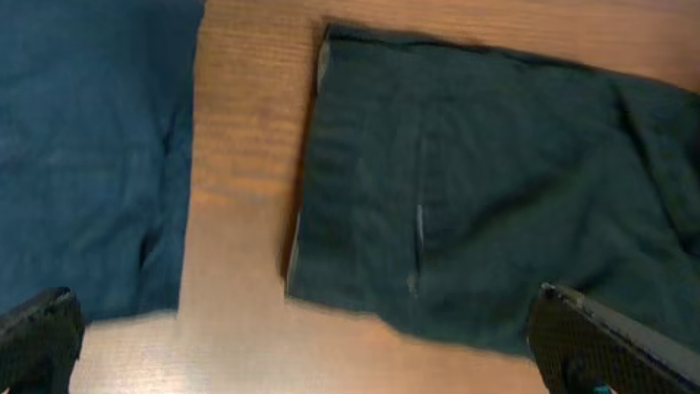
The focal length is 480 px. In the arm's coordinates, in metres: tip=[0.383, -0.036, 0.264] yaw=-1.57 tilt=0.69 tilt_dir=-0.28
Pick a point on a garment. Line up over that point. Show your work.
Garment: pixel (513, 170)
Where the gripper would land: (219, 258)
Offset right in the image ≈ 0.243 m
Offset up in the image ≈ 0.075 m
Image right, in the arm's axes = (cos(yaw), sin(yaw)) = (cos(-1.57), sin(-1.57)) = (0.001, -1.000)
Image up, in the arm's axes = (-sin(yaw), cos(yaw)) = (1.000, 0.001)
Move = offset right · image right + offset up · image up = 0.243 · (0.001, -1.000) + 0.075 · (1.000, 0.001) = (0.075, -0.243) m
Goal = tip + move = (0.383, -0.036) + (0.075, -0.243) = (0.458, -0.279) m
Length of the move = √(0.075² + (-0.243)²) = 0.254 m
Lined up before the move (within 0.02 m)? 0.254 ≥ 0.02, so no
